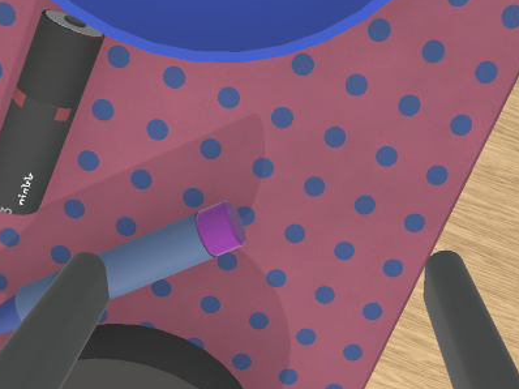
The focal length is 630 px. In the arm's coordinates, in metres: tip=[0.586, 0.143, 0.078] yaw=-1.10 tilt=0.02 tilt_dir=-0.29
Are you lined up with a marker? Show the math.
Marker: pixel (132, 264)
Where the gripper would land: (278, 149)
Gap right in the image ≈ -0.053 m
Gap up in the image ≈ -0.038 m
Image right, in the arm's axes = (cos(yaw), sin(yaw)) = (cos(-1.10), sin(-1.10)) = (0.454, -0.891)
Image up, in the arm's axes = (-sin(yaw), cos(yaw)) = (0.891, 0.454)
Move = gap right × image right + gap up × image up = -0.053 × (0.454, -0.891) + (-0.038) × (0.891, 0.454) = (-0.058, 0.030) m
Target = tip + move = (0.586, 0.143) + (-0.058, 0.030) = (0.528, 0.173) m
Distance to move = √((-0.058)² + 0.030²) = 0.065 m
Lined up (within 0.02 m)? 0.065 ≥ 0.02, so no
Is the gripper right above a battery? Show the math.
Battery: pixel (41, 112)
Where the gripper would land: (278, 149)
Gap right in the image ≈ -0.078 m
Gap up in the image ≈ 0.019 m
Image right, in the arm's axes = (cos(yaw), sin(yaw)) = (cos(-1.10), sin(-1.10)) = (0.454, -0.891)
Image up, in the arm's axes = (-sin(yaw), cos(yaw)) = (0.891, 0.454)
Move = gap right × image right + gap up × image up = -0.078 × (0.454, -0.891) + 0.019 × (0.891, 0.454) = (-0.018, 0.078) m
Target = tip + move = (0.586, 0.143) + (-0.018, 0.078) = (0.568, 0.221) m
Distance to move = √((-0.018)² + 0.078²) = 0.080 m
Lined up (within 0.02 m)? 0.080 ≥ 0.02, so no
